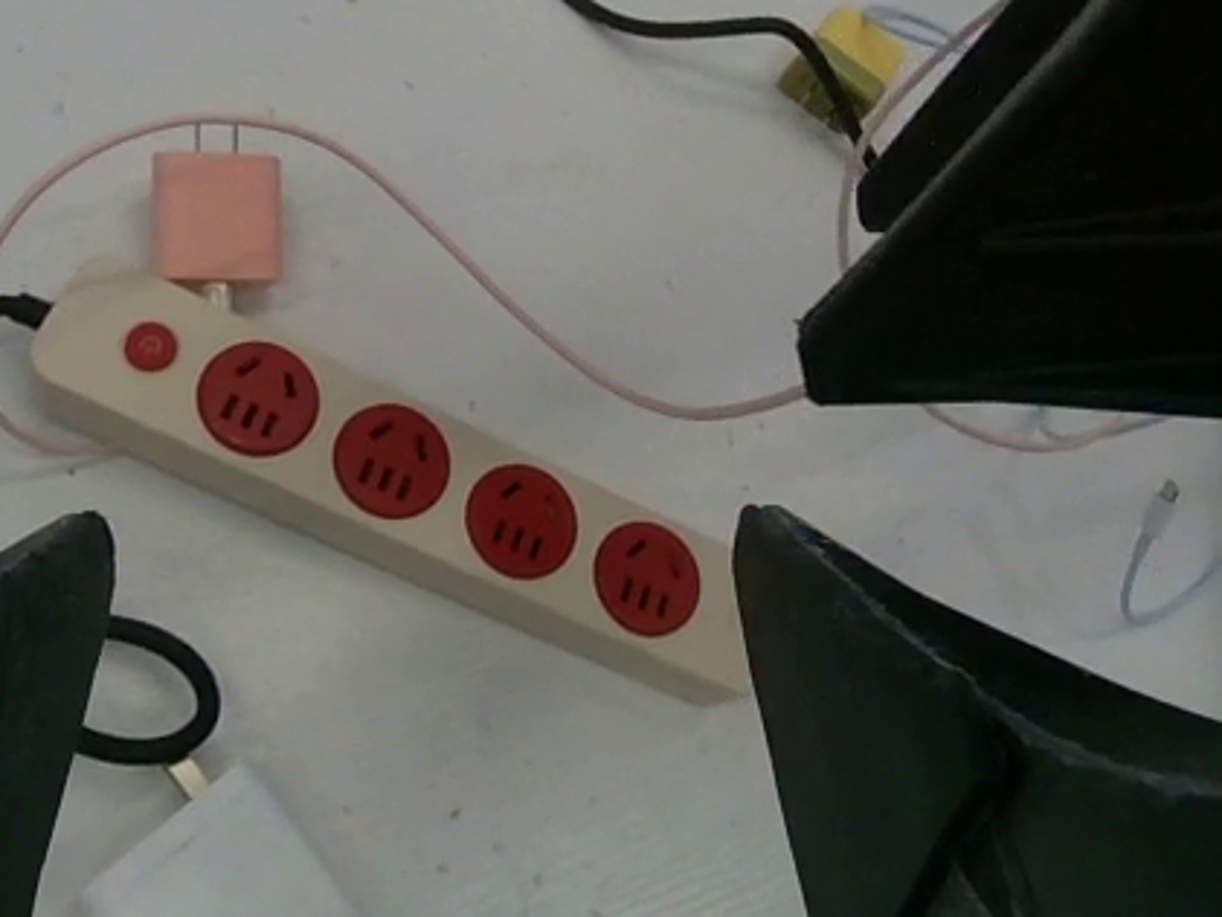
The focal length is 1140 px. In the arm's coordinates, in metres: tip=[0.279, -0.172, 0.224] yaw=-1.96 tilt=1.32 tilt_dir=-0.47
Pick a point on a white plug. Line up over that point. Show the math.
White plug: pixel (222, 912)
Going straight down, the gripper lands at: (247, 739)
Error right in the picture ~ -0.006 m
Error up in the picture ~ -0.046 m
Picture right, in the arm's axes = (cos(yaw), sin(yaw)) = (cos(-1.96), sin(-1.96)) = (-0.379, -0.925)
Picture up, in the arm's axes = (-sin(yaw), cos(yaw)) = (0.925, -0.379)
Move = error right * picture right + error up * picture up = -0.006 * (-0.379, -0.925) + (-0.046) * (0.925, -0.379) = (-0.040, 0.023) m
New position = tip + move = (0.279, -0.172) + (-0.040, 0.023) = (0.239, -0.149) m
Length of the move = sqrt((-0.040)**2 + 0.023**2) = 0.046 m
Lined up before the move (within 0.02 m)? 0.046 >= 0.02, so no
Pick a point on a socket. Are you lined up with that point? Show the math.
Socket: pixel (491, 526)
Going straight down, the gripper lands at: (247, 739)
Error right in the picture ~ 0.065 m
Error up in the picture ~ 0.060 m
Picture right, in the arm's axes = (cos(yaw), sin(yaw)) = (cos(-1.96), sin(-1.96)) = (-0.379, -0.925)
Picture up, in the arm's axes = (-sin(yaw), cos(yaw)) = (0.925, -0.379)
Move = error right * picture right + error up * picture up = 0.065 * (-0.379, -0.925) + 0.060 * (0.925, -0.379) = (0.031, -0.083) m
New position = tip + move = (0.279, -0.172) + (0.031, -0.083) = (0.310, -0.255) m
Length of the move = sqrt(0.031**2 + (-0.083)**2) = 0.089 m
Lined up (within 0.02 m)? 0.089 >= 0.02, so no
